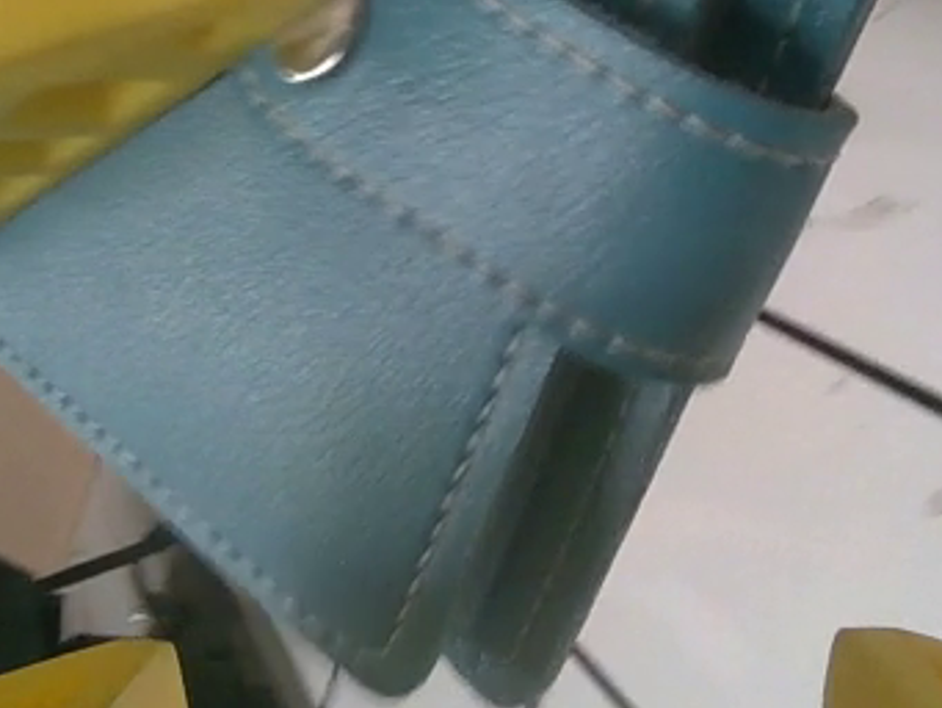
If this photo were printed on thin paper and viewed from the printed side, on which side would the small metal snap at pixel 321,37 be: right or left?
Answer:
left
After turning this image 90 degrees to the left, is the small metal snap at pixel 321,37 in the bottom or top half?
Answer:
bottom
